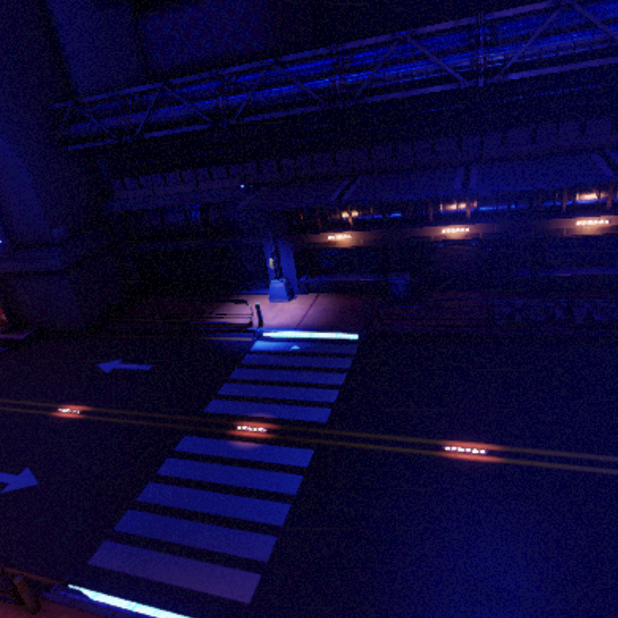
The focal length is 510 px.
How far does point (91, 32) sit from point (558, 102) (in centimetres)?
2129

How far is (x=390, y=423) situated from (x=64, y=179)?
64.9 ft

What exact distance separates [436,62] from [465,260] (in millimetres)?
8552

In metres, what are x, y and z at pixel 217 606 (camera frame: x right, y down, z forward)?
(-2.03, 6.55, 10.98)

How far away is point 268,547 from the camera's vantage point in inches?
481

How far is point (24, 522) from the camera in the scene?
1400cm

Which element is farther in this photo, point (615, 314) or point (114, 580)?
point (615, 314)

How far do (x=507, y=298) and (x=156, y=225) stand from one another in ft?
57.7

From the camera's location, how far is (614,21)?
17.1 metres

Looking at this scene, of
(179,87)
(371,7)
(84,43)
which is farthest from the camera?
(371,7)

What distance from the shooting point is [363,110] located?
20.9 meters

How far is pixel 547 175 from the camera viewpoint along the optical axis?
16.8 metres

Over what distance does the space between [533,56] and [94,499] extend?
19.7 m

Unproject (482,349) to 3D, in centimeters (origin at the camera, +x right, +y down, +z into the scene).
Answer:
(625, 149, 1890)

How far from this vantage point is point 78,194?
2541 cm

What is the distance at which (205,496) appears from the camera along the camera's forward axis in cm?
1401

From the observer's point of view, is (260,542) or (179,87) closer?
(260,542)

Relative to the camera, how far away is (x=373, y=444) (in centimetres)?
1507

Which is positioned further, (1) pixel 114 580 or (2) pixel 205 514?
(2) pixel 205 514

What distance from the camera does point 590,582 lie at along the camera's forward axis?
10.5 meters

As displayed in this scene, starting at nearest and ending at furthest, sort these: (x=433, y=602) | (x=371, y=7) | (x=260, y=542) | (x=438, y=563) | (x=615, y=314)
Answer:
(x=433, y=602)
(x=438, y=563)
(x=260, y=542)
(x=615, y=314)
(x=371, y=7)

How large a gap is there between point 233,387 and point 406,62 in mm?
13410

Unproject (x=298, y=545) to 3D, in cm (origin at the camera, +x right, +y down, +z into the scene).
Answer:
(-28, 572, 1216)
